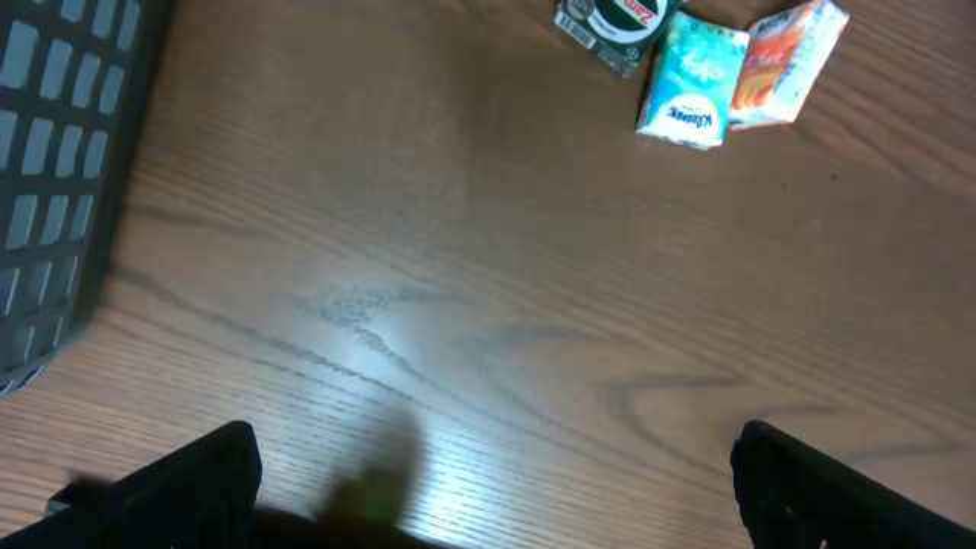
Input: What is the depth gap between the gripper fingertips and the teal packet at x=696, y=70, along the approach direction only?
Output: 26.9 cm
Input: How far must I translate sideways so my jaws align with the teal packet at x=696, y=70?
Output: 13.1 cm to the right
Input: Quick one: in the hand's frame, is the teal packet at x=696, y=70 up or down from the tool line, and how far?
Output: 5.1 cm up
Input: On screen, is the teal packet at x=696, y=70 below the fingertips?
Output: no
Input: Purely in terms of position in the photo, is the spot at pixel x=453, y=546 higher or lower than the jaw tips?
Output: lower
